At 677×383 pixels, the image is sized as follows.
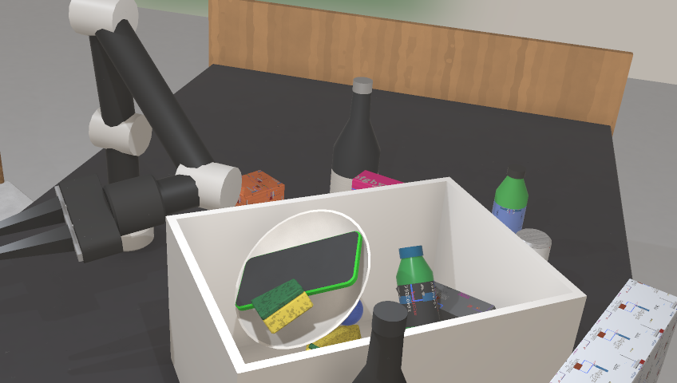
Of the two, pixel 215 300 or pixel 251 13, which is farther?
pixel 251 13

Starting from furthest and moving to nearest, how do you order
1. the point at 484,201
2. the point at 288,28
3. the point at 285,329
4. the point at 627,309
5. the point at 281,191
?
the point at 288,28 > the point at 484,201 > the point at 281,191 > the point at 285,329 > the point at 627,309

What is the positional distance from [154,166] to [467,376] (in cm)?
90.5

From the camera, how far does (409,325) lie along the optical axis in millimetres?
966

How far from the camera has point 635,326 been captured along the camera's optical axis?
672 millimetres

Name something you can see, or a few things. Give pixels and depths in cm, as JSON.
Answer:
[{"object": "bottle", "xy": [417, 287], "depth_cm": 96.4}, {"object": "sponge", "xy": [282, 305], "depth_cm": 86.7}, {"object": "phone", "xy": [303, 266], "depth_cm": 91.0}]

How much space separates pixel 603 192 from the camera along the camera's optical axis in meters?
1.597

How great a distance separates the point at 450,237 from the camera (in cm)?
110.6

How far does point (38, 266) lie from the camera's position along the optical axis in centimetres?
122.6

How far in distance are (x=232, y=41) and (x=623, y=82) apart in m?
0.990

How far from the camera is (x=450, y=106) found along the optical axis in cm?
196.5

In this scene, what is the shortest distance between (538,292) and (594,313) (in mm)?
336

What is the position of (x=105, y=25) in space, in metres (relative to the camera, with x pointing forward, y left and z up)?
(1.084, 0.321, 0.230)

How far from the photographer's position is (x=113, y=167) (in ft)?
4.025

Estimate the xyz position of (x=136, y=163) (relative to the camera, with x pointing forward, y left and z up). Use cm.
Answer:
(124.0, 31.9, 4.3)

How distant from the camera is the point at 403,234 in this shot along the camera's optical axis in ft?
3.642

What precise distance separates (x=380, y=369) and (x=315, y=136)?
1.093 m

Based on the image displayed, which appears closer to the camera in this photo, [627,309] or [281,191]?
[627,309]
